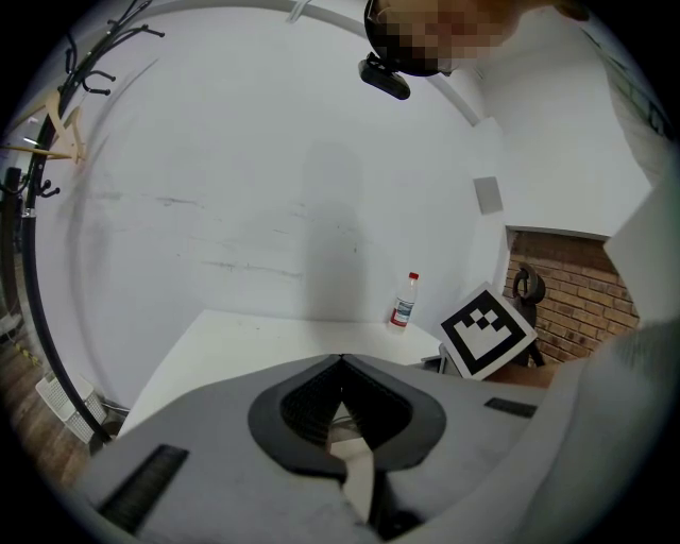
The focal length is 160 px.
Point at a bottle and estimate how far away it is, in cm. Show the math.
Position in the image: (407, 295)
Edges: (397, 327), (414, 273)
Size in the image = sqrt((414 - 397)**2 + (327 - 273)**2) = 57 px
Physical size ~ 20.4 cm
Distance = focal length * physical size / size in the image = 160 * 20.4 / 57 = 57.3 cm
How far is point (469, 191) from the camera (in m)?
0.755
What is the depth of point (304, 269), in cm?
48.9
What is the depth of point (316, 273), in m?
0.506
